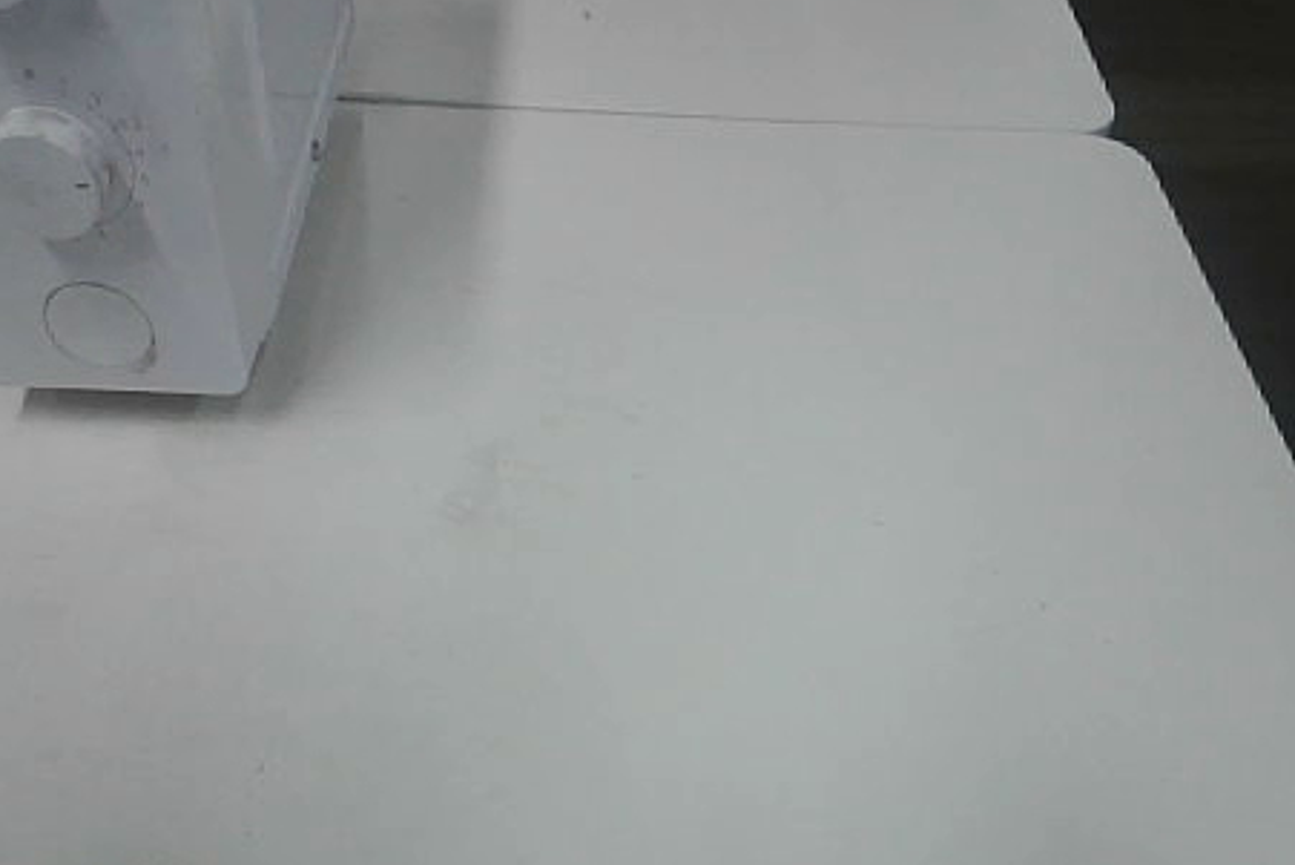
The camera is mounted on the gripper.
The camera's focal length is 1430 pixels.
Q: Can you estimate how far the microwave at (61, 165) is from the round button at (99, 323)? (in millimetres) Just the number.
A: 71
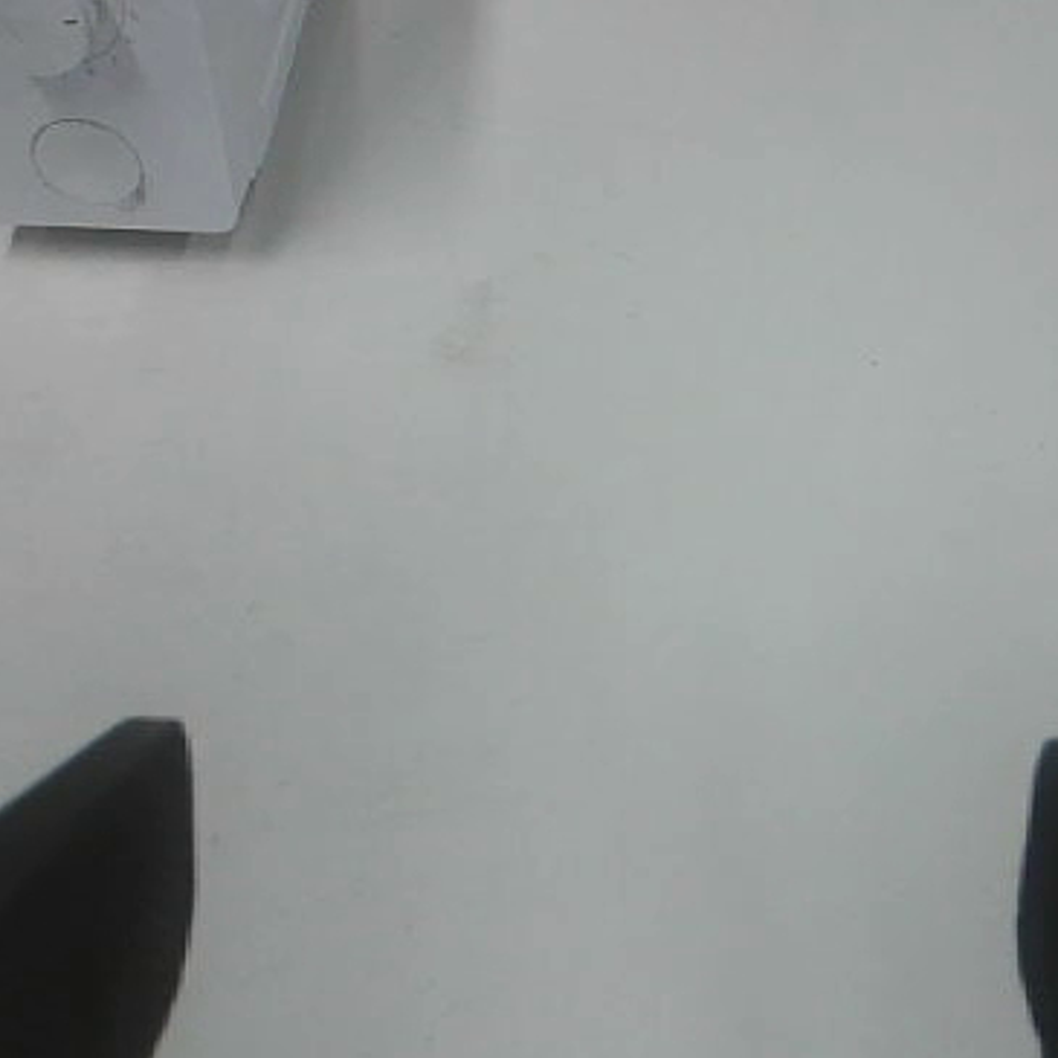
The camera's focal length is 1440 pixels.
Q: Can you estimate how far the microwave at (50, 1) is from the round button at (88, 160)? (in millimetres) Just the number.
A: 71
